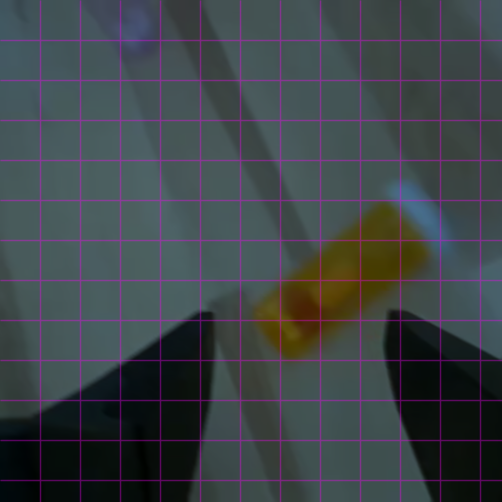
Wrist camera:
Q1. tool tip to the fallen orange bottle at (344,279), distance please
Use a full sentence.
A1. The Euclidean distance from the gripper fingertips to the fallen orange bottle at (344,279) is 1.7in.

